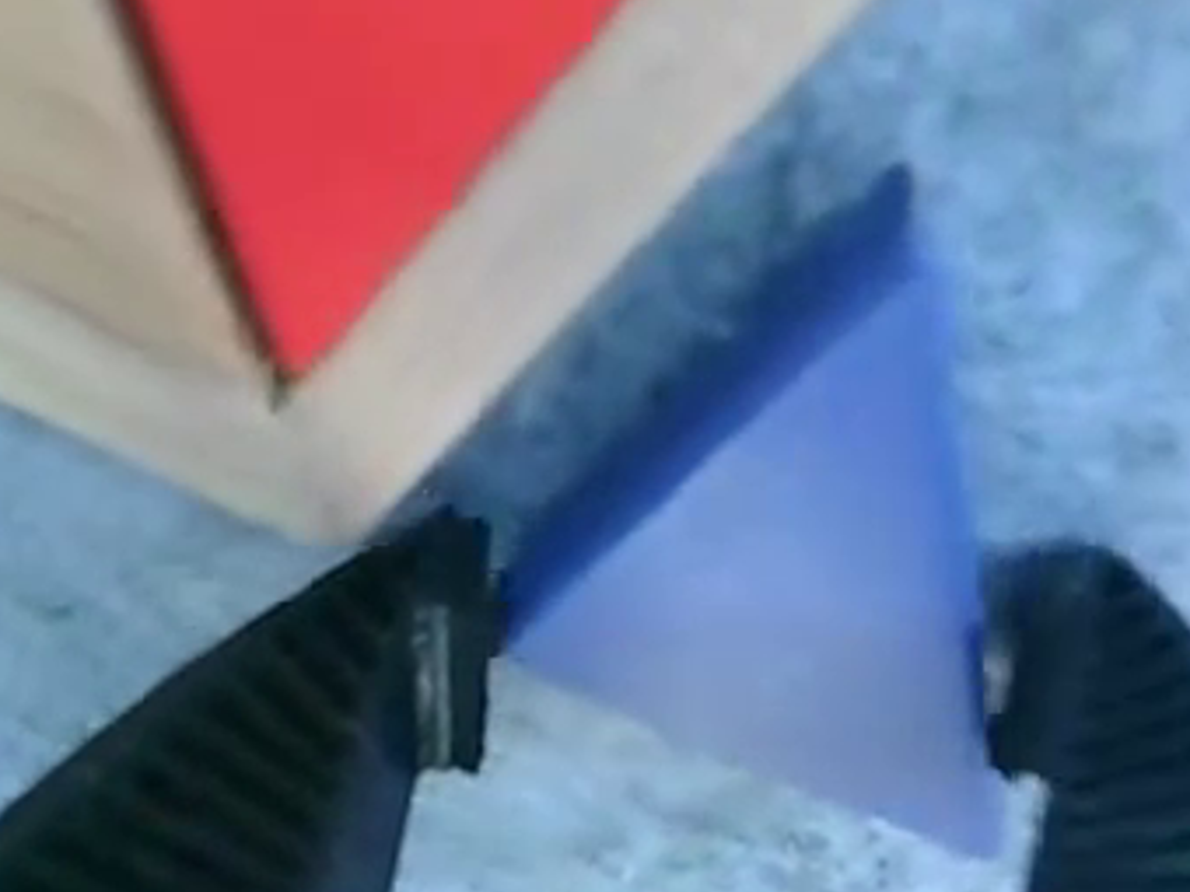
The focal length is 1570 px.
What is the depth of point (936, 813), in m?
0.12
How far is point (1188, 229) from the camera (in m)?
0.09
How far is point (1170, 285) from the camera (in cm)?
9.3
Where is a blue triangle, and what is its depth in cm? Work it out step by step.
Position in the image: (764, 550)
Edge pixels: (519, 547), (972, 509)
Apparent size = sqrt((972 - 519)**2 + (547 - 509)**2) = 455 px
Actual size ~ 3.1 cm
Depth = focal length * actual size / apparent size = 1570 * 3.1 / 455 = 10.7 cm
